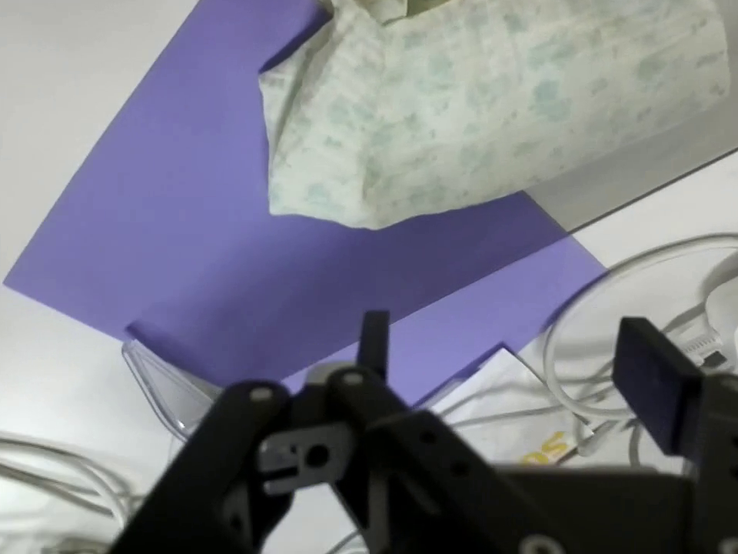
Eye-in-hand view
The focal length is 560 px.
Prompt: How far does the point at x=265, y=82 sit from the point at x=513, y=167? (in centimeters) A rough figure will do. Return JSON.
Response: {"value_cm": 16}

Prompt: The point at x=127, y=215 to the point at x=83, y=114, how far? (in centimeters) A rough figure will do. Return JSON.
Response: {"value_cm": 6}

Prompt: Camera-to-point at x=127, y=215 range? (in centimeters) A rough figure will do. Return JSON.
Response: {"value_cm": 35}

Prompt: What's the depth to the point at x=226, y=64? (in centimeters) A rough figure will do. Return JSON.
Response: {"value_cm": 31}

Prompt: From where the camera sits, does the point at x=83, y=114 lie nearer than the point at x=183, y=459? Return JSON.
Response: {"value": false}

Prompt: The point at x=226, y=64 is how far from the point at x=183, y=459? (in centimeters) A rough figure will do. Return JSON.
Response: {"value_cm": 26}

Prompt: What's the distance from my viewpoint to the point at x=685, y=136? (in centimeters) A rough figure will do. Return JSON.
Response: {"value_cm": 36}

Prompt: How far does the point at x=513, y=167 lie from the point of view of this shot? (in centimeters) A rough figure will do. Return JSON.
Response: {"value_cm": 36}

